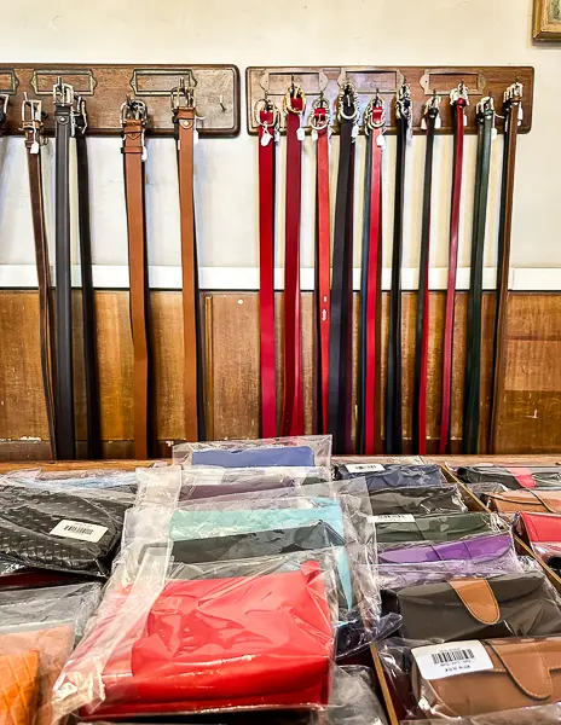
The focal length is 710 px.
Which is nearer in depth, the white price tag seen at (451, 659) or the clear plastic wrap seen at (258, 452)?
white price tag
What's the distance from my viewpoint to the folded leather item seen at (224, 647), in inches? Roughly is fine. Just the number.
19
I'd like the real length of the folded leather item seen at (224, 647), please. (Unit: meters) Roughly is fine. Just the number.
0.18
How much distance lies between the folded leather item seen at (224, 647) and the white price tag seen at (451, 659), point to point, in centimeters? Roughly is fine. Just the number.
16
